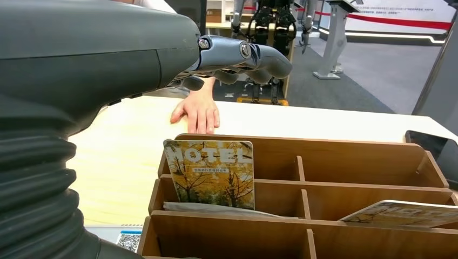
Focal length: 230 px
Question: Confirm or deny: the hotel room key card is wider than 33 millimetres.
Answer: yes

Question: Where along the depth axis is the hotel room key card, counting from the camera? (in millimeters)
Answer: approximately 137 millimetres

